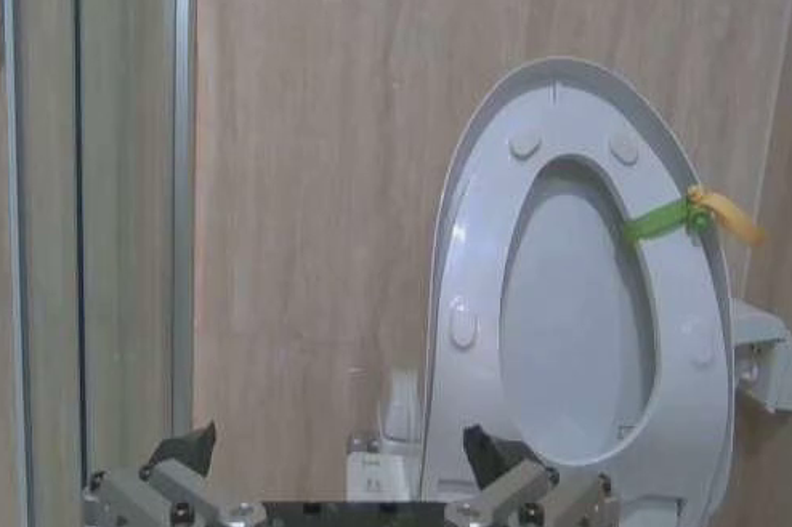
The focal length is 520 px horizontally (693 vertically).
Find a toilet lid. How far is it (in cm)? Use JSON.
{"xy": [581, 345], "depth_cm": 72.1}
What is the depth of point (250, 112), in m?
0.98
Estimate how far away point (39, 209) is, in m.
0.62
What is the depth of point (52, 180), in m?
0.62
